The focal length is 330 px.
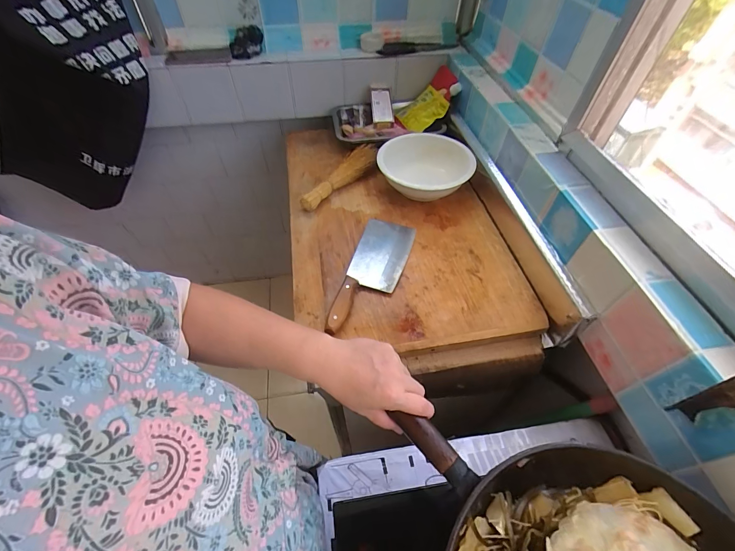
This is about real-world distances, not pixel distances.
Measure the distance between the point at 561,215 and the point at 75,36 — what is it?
1.027 m

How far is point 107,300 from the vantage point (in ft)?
0.860

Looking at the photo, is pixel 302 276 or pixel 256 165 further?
pixel 256 165

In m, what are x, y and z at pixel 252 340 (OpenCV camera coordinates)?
(-0.127, 0.072, 0.367)

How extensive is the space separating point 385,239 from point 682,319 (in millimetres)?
470

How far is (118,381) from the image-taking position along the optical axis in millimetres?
227

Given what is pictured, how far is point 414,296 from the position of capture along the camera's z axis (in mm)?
617

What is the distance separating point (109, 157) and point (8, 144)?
22.6cm

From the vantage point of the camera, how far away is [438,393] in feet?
2.053

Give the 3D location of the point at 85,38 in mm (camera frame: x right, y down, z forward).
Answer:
(-591, -498, 695)

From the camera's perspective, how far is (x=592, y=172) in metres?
0.560

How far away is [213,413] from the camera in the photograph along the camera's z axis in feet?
0.896

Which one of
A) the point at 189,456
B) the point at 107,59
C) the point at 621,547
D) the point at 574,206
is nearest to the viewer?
the point at 189,456

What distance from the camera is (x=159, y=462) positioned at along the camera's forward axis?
0.217m

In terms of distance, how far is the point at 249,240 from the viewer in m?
1.380

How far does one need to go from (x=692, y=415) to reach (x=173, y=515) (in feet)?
1.715

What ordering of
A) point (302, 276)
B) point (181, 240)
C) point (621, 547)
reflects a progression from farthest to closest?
1. point (181, 240)
2. point (302, 276)
3. point (621, 547)

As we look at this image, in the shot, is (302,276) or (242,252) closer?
(302,276)

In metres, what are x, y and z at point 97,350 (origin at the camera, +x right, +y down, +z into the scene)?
(-0.186, 0.052, 0.228)

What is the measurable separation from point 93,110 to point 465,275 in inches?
36.40

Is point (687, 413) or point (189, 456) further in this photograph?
point (687, 413)

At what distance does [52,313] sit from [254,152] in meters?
0.902

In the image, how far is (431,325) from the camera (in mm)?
582
